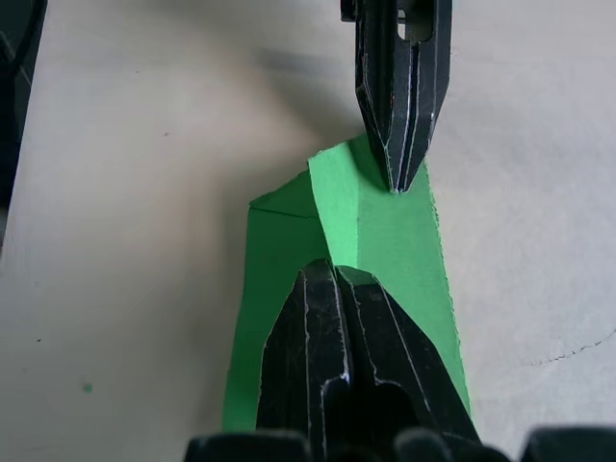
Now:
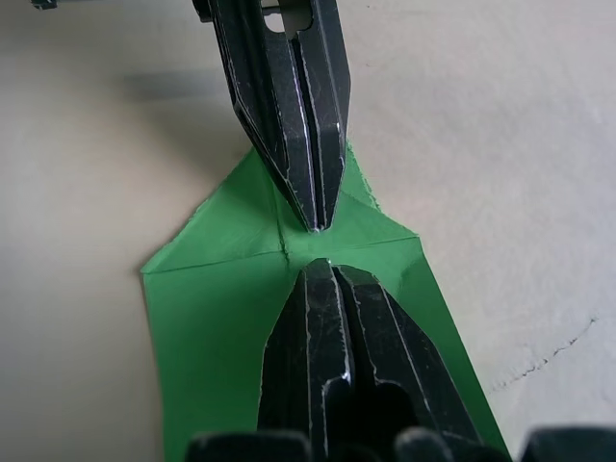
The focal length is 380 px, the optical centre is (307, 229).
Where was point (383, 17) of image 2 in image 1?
[465, 59]
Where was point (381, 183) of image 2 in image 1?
[454, 192]
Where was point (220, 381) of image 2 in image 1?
hidden
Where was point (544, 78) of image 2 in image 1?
[595, 131]
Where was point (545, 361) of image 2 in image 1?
[573, 353]
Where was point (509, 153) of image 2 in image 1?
[559, 187]
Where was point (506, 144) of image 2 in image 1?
[558, 180]
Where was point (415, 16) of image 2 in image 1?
[491, 62]
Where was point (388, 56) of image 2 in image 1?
[466, 91]
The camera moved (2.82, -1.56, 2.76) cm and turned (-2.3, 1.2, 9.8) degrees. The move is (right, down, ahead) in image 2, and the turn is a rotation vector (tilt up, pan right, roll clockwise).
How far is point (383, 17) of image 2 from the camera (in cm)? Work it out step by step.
Match in image 1: (465, 59)
Lens distortion: small
With the camera's turn undone = (465, 59) rotated by (2.3, -1.2, -9.8) degrees = (426, 18)
Disparity in x = 426 - 383 = 43 px
Pixels from centre = 426 - 307 = 119 px
Depth = (focal length * move right - pixels from centre * move ahead) / disparity = (380 * 2.82 - 119 * 2.76) / 43 = (1071.6 - 328.44) / 43 = 743.16 / 43 = 17.3 cm
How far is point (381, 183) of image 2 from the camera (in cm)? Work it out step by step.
Match in image 1: (454, 192)
Lens distortion: small
With the camera's turn undone = (454, 192) rotated by (2.3, -1.2, -9.8) degrees = (436, 153)
Disparity in x = 436 - 381 = 55 px
Pixels from centre = 436 - 307 = 129 px
Depth = (focal length * move right - pixels from centre * move ahead) / disparity = (380 * 2.82 - 129 * 2.76) / 55 = (1071.6 - 356.04) / 55 = 715.56 / 55 = 13.0 cm
